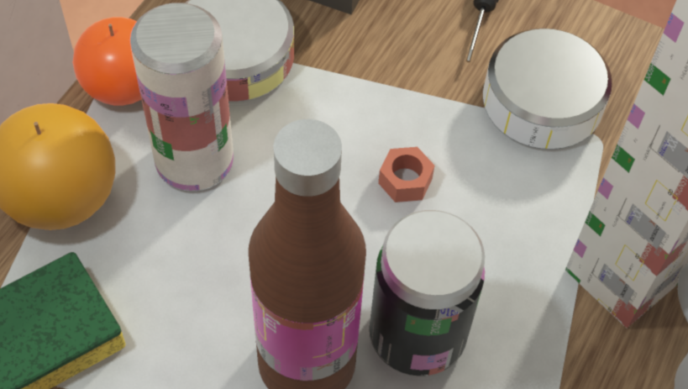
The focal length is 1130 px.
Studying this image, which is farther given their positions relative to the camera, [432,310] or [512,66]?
[512,66]

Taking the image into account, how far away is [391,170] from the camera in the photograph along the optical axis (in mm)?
745

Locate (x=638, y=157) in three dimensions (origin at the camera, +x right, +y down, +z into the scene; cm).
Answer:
(15.6, -2.0, 59.7)

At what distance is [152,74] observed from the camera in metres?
0.645

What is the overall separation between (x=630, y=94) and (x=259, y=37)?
0.267m

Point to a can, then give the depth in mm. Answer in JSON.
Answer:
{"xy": [251, 39], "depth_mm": 777}

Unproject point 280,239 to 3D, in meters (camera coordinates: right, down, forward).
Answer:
(-0.030, 0.021, 0.538)

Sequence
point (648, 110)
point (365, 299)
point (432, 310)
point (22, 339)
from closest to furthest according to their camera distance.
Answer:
point (648, 110), point (432, 310), point (22, 339), point (365, 299)

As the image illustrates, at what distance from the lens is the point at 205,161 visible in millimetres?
722

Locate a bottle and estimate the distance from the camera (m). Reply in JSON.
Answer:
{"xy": [307, 269], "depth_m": 0.543}

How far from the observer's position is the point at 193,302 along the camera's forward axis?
2.325ft

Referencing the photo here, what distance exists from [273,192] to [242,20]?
12.7 cm

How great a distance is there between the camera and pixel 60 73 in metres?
1.344

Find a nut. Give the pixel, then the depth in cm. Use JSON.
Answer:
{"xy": [410, 162], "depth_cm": 75.9}

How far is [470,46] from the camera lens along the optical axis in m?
0.812

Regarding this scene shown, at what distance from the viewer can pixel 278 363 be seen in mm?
631

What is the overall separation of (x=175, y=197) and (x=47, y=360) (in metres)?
0.146

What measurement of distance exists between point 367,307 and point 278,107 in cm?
16.6

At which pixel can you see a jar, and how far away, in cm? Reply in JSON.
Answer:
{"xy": [426, 291], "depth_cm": 59.9}

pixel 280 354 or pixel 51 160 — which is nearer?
pixel 280 354

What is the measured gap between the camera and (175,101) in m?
0.662
